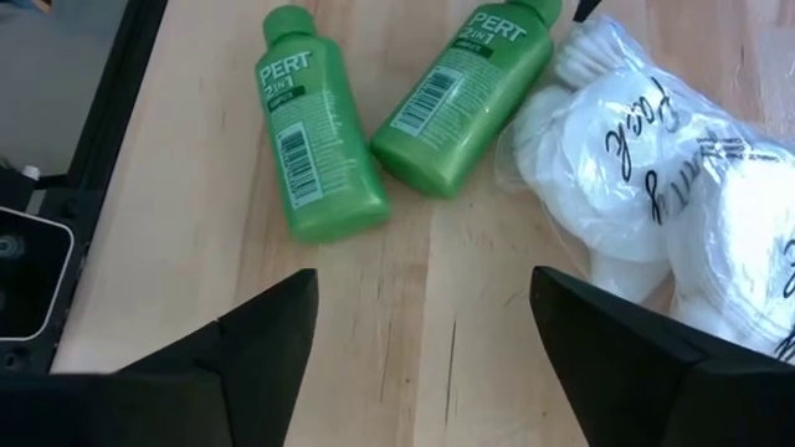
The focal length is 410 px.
Question: Say whether the green bottle at (431,140) is less than 3 centimeters from the pincer tips. Yes or no?
Answer: No

